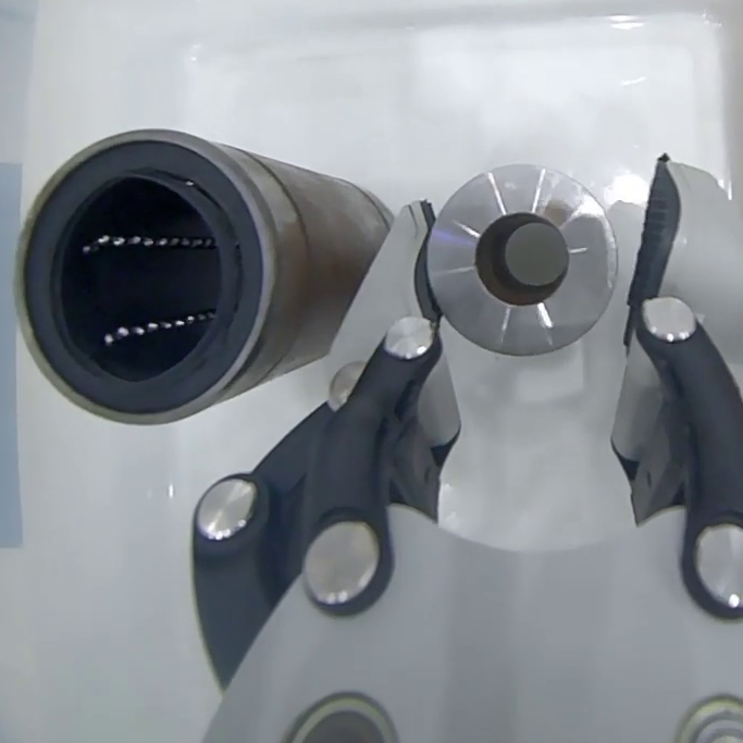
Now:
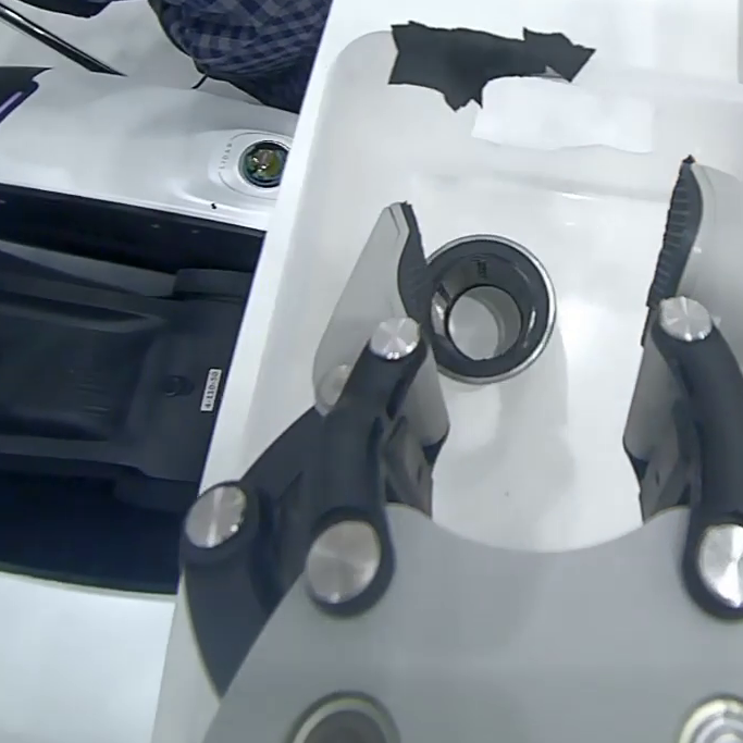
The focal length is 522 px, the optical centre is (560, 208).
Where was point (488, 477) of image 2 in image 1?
hidden
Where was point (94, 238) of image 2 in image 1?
hidden
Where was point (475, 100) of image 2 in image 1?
out of view
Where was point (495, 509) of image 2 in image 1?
hidden
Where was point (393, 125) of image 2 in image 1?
out of view
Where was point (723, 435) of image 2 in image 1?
on the gripper
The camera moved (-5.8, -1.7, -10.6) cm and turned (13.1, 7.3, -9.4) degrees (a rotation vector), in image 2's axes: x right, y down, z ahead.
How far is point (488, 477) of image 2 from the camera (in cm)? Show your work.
Match in image 1: hidden, so can't triangulate
Estimated depth ≈ 22.9 cm
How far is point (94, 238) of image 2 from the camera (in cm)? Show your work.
Match in image 1: hidden, so can't triangulate
Estimated depth ≈ 51.6 cm
